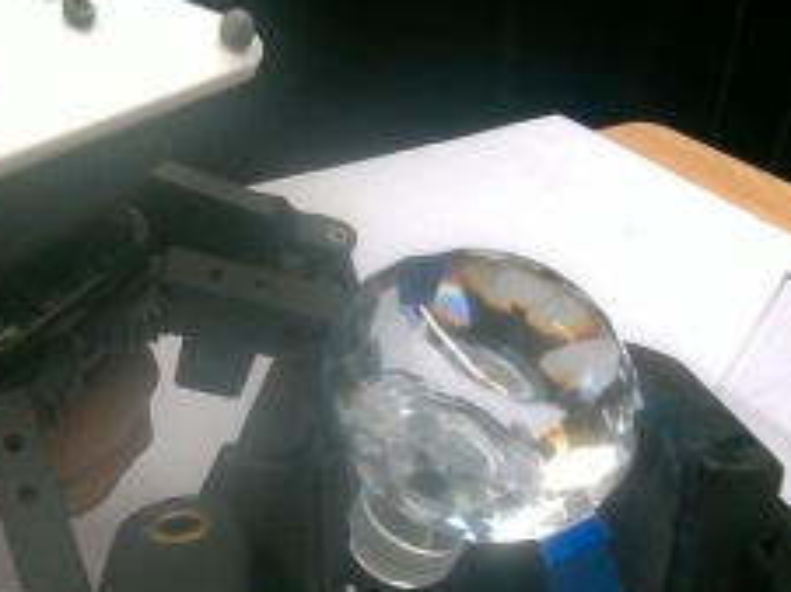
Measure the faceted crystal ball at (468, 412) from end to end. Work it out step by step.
True size ≈ 3.3 cm
Opposite edges: (345, 430), (636, 388)
Size in pixels = √((636 − 345)² + (430 − 388)²) = 294 px
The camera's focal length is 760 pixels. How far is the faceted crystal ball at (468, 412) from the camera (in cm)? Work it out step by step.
Depth = focal length × true size ÷ size in pixels = 760 × 3.3 ÷ 294 = 8.5 cm
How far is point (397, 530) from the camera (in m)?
0.09
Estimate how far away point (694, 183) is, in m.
0.54
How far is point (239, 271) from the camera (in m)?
0.17
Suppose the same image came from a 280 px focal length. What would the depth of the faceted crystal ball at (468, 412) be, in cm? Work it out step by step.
Depth = focal length × true size ÷ size in pixels = 280 × 3.3 ÷ 294 = 3.1 cm
